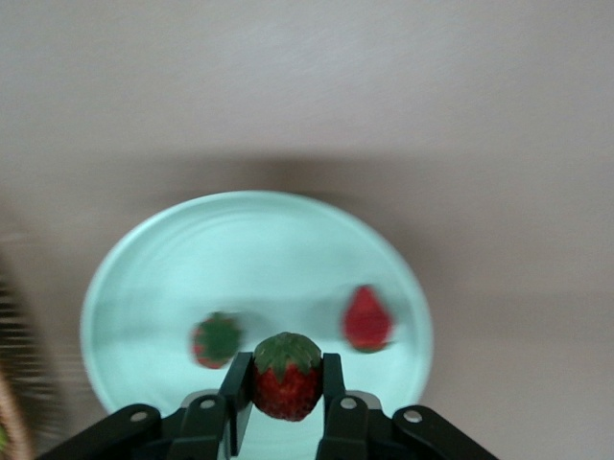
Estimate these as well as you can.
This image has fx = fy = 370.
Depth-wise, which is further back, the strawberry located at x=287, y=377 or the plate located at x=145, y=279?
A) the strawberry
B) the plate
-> B)
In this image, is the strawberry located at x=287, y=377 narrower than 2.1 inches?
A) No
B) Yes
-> B)
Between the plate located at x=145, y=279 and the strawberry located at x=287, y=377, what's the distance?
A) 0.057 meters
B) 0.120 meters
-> B)
